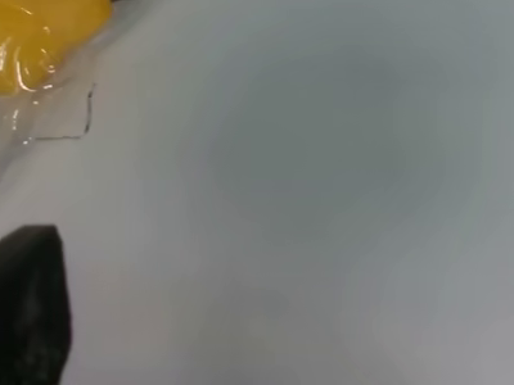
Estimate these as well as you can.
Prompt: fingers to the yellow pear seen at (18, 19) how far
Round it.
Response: ~36 cm

